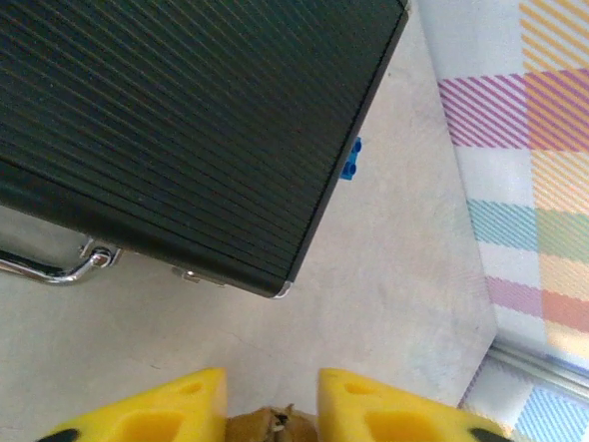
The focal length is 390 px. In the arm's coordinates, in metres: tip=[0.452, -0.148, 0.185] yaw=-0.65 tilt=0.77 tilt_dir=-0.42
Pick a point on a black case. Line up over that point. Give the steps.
Black case: pixel (156, 120)
Going straight down, the gripper lands at: (273, 389)
Gap right in the picture ≈ 0.025 m (as if seen from straight overhead; perspective puts the point's pixel left of the landing spot)
Gap up in the picture ≈ 0.062 m
Picture right, in the arm's axes = (cos(yaw), sin(yaw)) = (cos(-0.65), sin(-0.65)) = (0.796, -0.605)
Picture up, in the arm's axes = (-sin(yaw), cos(yaw)) = (0.605, 0.796)
Move = gap right × picture right + gap up × picture up = 0.025 × (0.796, -0.605) + 0.062 × (0.605, 0.796) = (0.057, 0.034) m
Goal = tip + move = (0.452, -0.148) + (0.057, 0.034) = (0.509, -0.114) m
Length of the move = √(0.057² + 0.034²) = 0.066 m
Lined up to begin with (within 0.02 m)? 0.066 ≥ 0.02, so no
